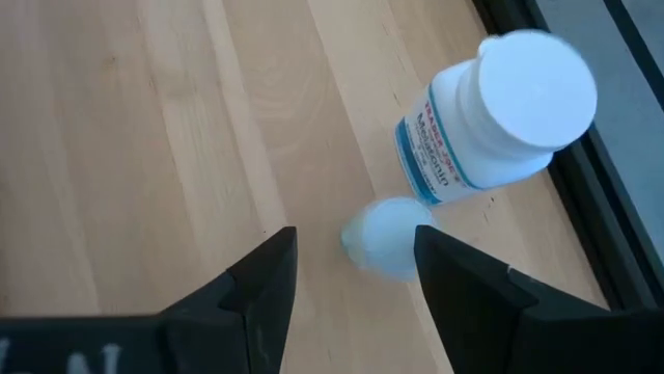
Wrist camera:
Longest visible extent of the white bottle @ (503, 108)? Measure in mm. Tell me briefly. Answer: Approximately 84 millimetres.
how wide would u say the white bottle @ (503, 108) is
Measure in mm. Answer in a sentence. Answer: I'd say 47 millimetres.
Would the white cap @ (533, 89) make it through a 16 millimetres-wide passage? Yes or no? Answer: No.
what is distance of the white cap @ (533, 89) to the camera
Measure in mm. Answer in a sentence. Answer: It's 101 millimetres away.
